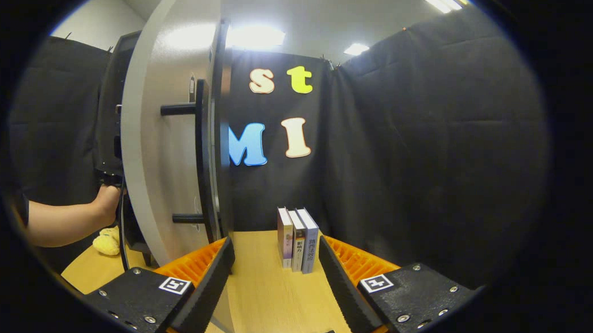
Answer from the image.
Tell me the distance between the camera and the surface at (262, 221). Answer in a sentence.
Looking through the camera, the surface at (262, 221) is about 100.9 cm away.

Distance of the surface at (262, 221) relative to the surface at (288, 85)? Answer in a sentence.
The Euclidean distance from the surface at (288, 85) to the surface at (262, 221) measures 106.2 cm.

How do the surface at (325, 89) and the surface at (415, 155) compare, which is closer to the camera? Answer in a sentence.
Between the surface at (415, 155) and the surface at (325, 89), the nearer to the camera turns out to be the surface at (415, 155).

